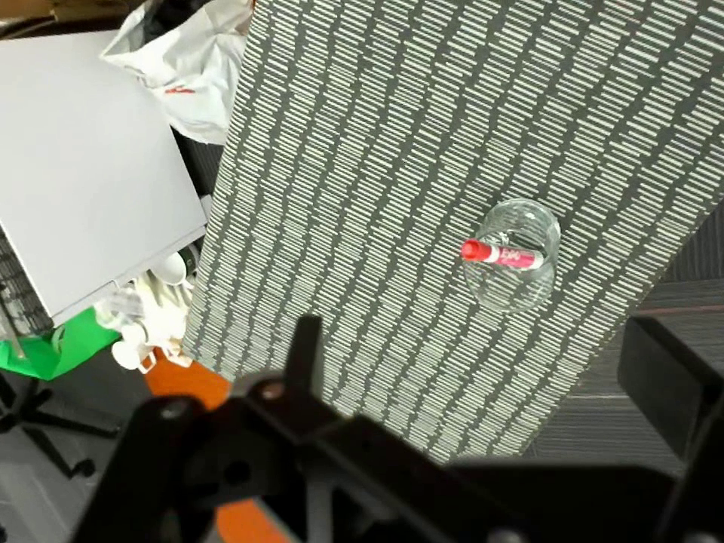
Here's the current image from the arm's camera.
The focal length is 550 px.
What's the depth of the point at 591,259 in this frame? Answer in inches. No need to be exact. I'd say 21 inches.
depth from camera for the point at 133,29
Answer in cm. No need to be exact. 106 centimetres, roughly.
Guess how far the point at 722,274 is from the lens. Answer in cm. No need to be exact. 101 centimetres or so.
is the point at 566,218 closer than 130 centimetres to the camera yes
